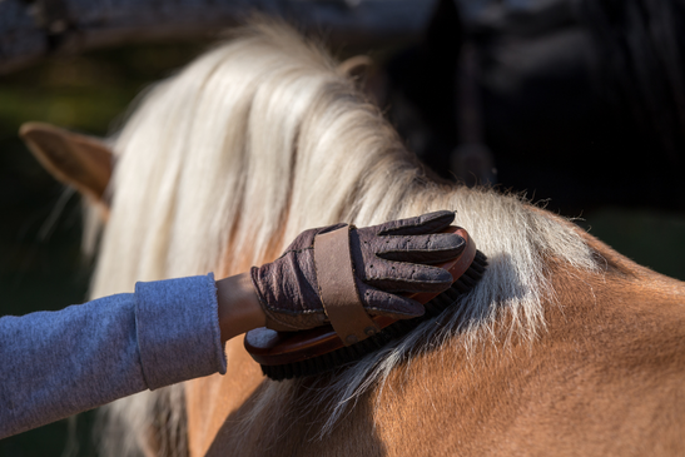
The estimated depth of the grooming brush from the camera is 588 millimeters.
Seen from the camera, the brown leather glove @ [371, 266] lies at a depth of 549 millimeters.
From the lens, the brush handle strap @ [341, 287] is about 545 millimeters away.
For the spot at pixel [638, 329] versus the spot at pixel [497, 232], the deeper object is the spot at pixel [497, 232].
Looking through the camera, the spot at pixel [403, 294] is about 561 millimeters away.
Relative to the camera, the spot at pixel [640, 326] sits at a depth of 529 millimeters.
